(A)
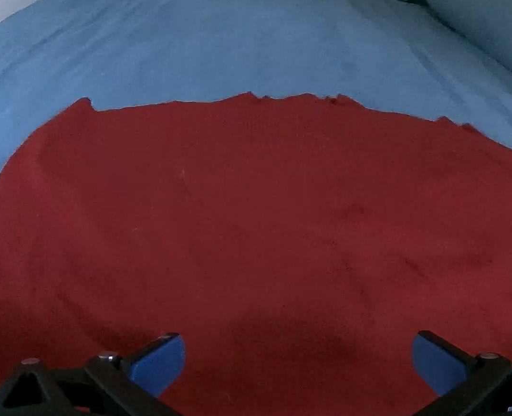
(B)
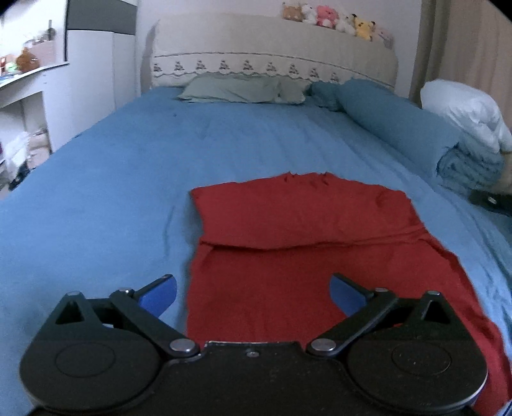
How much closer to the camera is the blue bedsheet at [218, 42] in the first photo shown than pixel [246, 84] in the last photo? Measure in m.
0.666 m
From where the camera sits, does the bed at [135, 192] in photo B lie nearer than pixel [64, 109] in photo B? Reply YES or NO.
YES
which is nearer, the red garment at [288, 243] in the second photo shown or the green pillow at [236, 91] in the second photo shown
the red garment
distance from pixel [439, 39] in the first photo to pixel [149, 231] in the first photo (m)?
about 0.658 m
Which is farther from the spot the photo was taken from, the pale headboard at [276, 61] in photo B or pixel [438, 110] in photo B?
the pale headboard at [276, 61] in photo B
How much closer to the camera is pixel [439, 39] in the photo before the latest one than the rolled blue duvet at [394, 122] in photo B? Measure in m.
0.138 m
